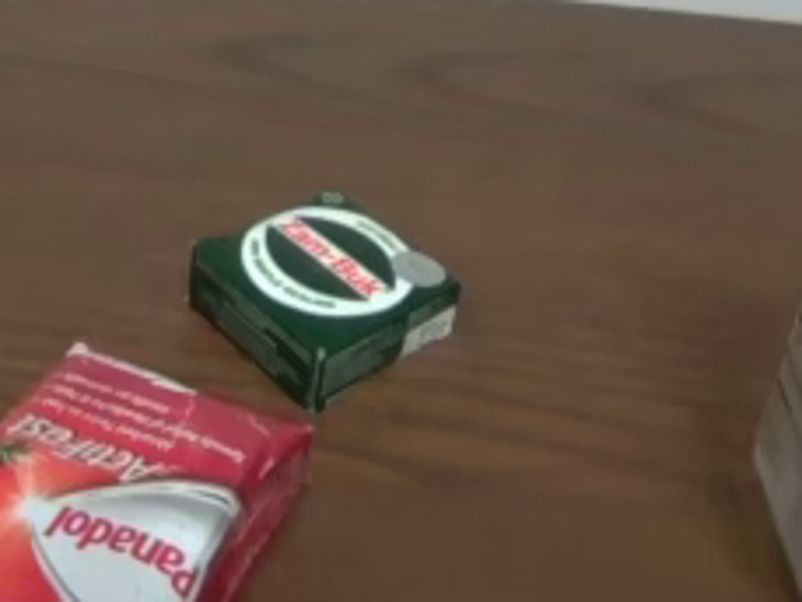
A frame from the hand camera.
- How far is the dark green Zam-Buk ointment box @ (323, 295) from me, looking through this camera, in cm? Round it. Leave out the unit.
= 35
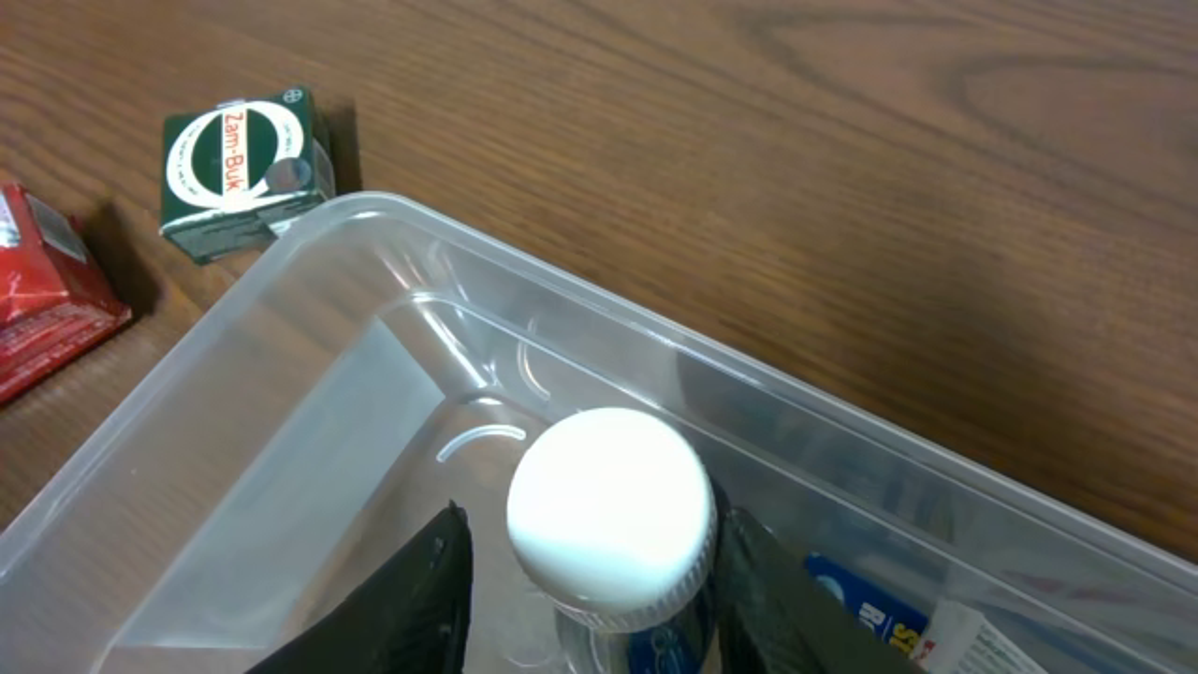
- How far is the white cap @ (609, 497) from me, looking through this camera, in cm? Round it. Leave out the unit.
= 8
